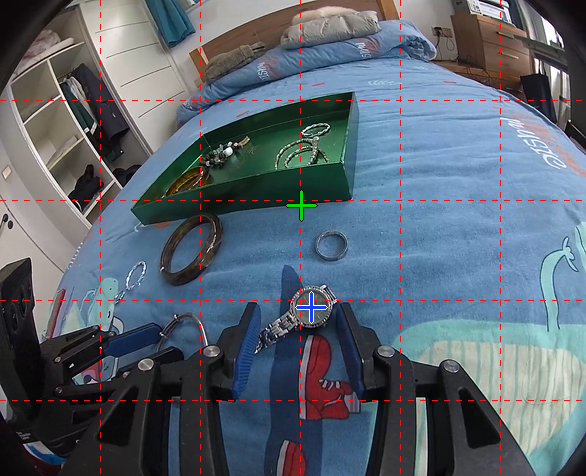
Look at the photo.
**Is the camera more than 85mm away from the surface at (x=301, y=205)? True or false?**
True

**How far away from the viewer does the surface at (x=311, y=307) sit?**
121mm.

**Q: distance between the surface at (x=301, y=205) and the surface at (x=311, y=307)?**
It comes to 89mm.

